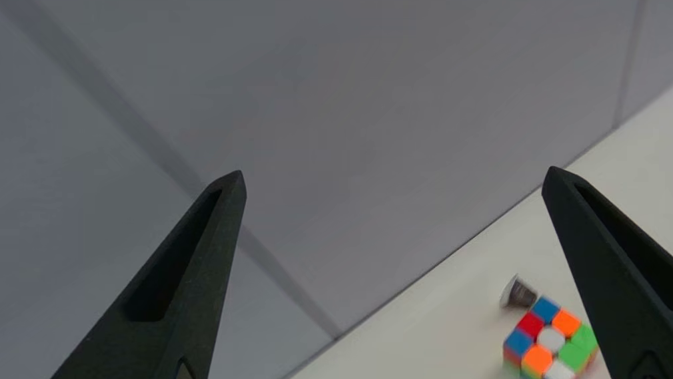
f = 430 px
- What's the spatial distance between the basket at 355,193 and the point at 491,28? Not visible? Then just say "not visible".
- not visible
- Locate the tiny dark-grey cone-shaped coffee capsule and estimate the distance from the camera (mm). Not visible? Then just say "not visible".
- 518,292, 413 mm
